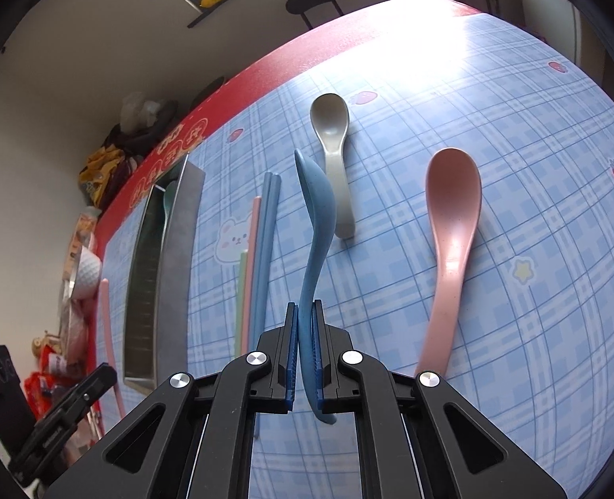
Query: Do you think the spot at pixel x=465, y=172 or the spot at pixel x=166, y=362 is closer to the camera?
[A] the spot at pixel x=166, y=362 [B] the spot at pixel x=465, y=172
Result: B
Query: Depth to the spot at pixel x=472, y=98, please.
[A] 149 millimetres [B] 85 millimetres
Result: A
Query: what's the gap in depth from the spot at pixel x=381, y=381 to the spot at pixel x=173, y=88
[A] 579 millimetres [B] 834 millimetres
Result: B
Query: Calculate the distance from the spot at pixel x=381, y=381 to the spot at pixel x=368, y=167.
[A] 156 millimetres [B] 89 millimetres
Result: A
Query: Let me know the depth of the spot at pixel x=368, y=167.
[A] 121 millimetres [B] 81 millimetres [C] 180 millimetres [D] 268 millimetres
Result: C
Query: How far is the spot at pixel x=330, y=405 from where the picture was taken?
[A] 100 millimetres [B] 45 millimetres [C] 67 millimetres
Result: C
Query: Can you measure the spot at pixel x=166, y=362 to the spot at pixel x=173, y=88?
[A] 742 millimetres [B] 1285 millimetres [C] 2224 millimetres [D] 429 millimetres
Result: B
